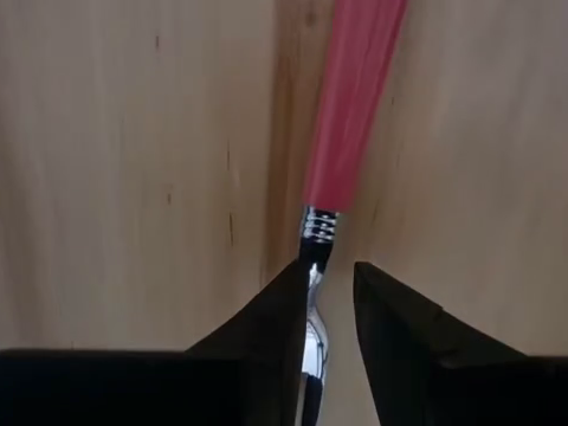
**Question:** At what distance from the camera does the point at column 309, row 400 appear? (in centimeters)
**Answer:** 11.6 cm

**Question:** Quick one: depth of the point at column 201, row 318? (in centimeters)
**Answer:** 11.5 cm

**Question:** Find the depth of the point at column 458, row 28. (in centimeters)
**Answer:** 9.5 cm

